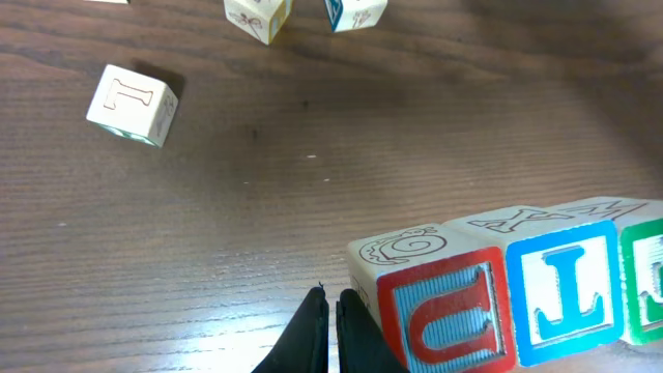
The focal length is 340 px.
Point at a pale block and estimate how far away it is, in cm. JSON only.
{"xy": [135, 102], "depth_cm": 16.9}
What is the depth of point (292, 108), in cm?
21.6
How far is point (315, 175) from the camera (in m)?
0.22
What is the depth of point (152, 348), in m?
0.19
